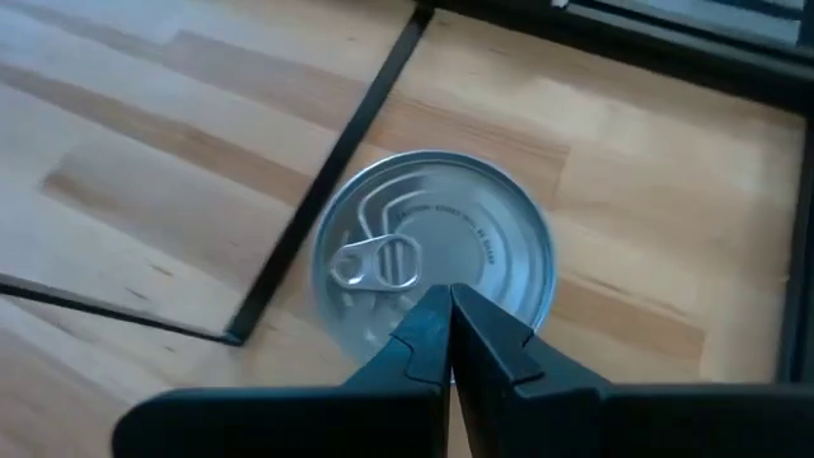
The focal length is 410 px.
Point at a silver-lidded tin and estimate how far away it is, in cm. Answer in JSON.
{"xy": [430, 223], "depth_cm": 15.2}
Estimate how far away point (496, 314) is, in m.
0.09
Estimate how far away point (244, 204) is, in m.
0.20
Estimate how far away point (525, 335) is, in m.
0.07
